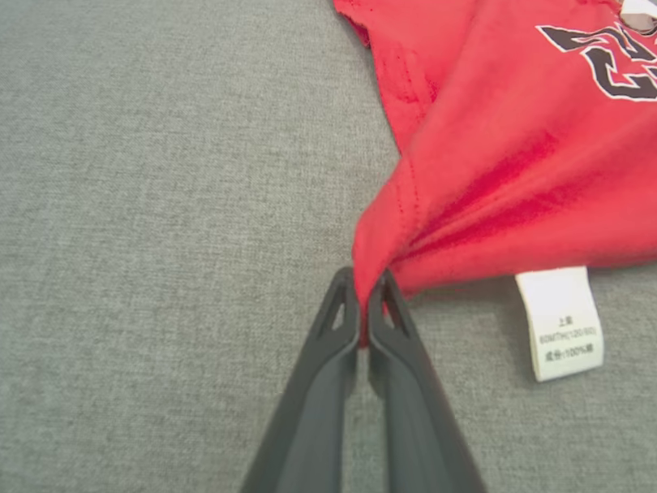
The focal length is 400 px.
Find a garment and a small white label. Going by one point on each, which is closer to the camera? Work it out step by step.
Garment: pixel (608, 146), depth ≈ 17.2 cm
Small white label: pixel (565, 331), depth ≈ 12.0 cm
Comparison: 12.0 < 17.2
Closer: small white label
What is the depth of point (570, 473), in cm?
11.0
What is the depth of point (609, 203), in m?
0.159
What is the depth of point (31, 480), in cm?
9.7
